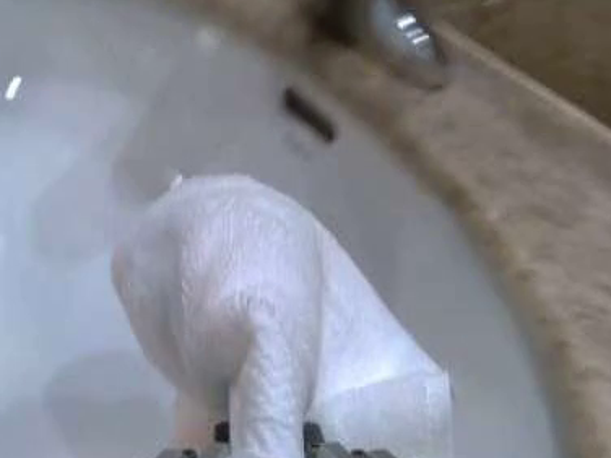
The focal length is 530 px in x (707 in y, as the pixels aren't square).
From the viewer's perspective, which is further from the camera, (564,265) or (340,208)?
(340,208)

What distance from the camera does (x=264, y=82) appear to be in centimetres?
40.7

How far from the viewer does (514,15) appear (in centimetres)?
39.6

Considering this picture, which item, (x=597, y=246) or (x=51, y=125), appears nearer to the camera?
(x=597, y=246)

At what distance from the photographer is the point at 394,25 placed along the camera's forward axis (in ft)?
1.19

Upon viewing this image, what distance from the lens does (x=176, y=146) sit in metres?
0.43

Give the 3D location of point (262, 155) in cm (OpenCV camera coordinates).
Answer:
(-3.5, -4.4, 41.7)

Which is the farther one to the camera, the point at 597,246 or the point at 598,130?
the point at 598,130

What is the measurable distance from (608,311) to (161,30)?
333mm

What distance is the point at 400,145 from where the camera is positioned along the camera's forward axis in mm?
348

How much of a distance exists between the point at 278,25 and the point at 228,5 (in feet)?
0.14

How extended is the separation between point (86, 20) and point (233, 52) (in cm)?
12.1

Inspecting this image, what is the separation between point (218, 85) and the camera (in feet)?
1.38

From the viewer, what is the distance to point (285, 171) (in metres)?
0.41

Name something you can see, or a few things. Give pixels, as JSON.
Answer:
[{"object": "white towel", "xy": [257, 309]}]

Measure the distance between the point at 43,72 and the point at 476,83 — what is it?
0.33 metres

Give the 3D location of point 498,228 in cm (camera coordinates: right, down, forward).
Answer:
(10.5, 0.0, 30.7)

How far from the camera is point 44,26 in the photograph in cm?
40.2
